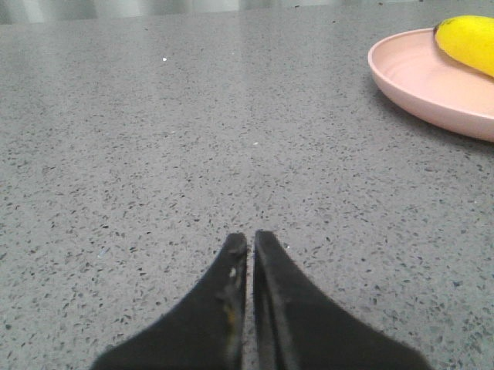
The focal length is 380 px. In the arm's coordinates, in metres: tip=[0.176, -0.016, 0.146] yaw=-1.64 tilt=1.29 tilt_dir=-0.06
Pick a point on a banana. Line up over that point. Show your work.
Banana: pixel (471, 39)
Where the gripper would land: (244, 348)
Gap right in the picture ≈ 0.189 m
Gap up in the picture ≈ 0.250 m
Picture right, in the arm's axes = (cos(yaw), sin(yaw)) = (cos(-1.64), sin(-1.64)) = (-0.069, -0.998)
Picture up, in the arm's axes = (-sin(yaw), cos(yaw)) = (0.998, -0.069)
Move = gap right · picture right + gap up · picture up = 0.189 · (-0.069, -0.998) + 0.250 · (0.998, -0.069) = (0.236, -0.206) m
New position = tip + move = (0.176, -0.016) + (0.236, -0.206) = (0.412, -0.222) m
Length of the move = √(0.236² + (-0.206)²) = 0.313 m
Lined up before the move (within 0.02 m)? 0.313 ≥ 0.02, so no
